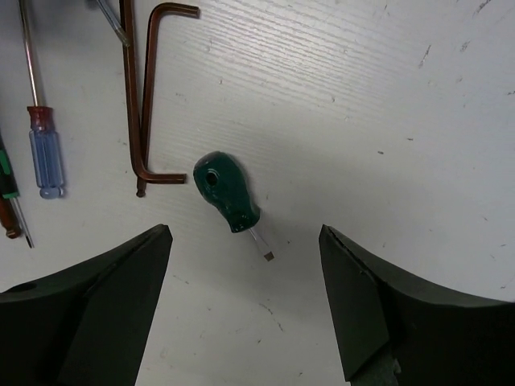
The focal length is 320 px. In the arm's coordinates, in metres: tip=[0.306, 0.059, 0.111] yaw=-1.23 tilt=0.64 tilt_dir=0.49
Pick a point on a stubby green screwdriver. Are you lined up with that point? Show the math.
Stubby green screwdriver: at (224, 188)
Where the gripper would land if lowered straight down: (264, 187)
Gap right in the picture ≈ -0.025 m
Gap up in the picture ≈ 0.005 m
Picture right, in the arm's axes = (cos(yaw), sin(yaw)) = (cos(-1.23), sin(-1.23)) = (0.334, -0.942)
Picture up, in the arm's axes = (-sin(yaw), cos(yaw)) = (0.942, 0.334)
Move = gap right · picture right + gap up · picture up = -0.025 · (0.334, -0.942) + 0.005 · (0.942, 0.334) = (-0.004, 0.025) m
Goal = tip + move = (0.306, 0.059) + (-0.004, 0.025) = (0.302, 0.084) m
Distance to move = √((-0.004)² + 0.025²) = 0.025 m
Lined up (within 0.02 m)? 0.025 ≥ 0.02, so no
